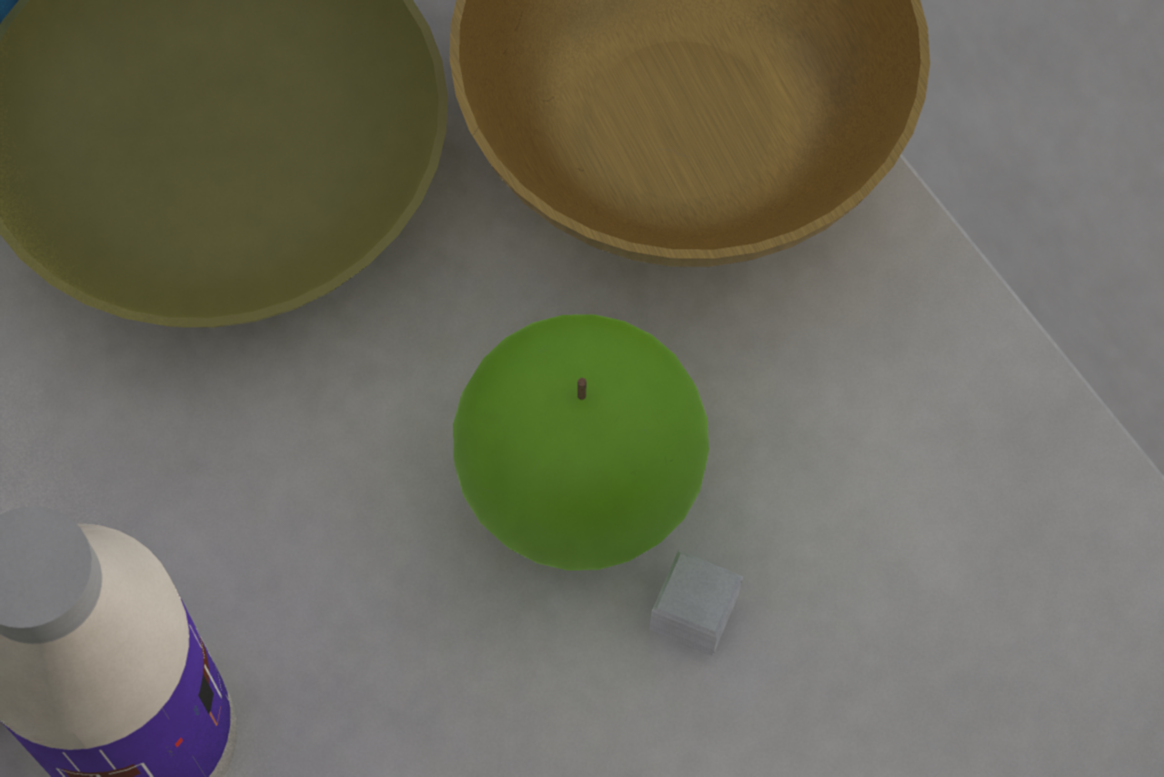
the bottle located at (104, 656) depth (from camera):
541 mm
depth offset the spot at pixel (911, 155) relative to the spot at pixel (383, 0):
507 mm
the bowl located at (213, 148) range from camera:
738 mm
depth of the spot at pixel (848, 173):
714 mm
range the bowl located at (213, 148) to the bottle located at (104, 656):
245 mm
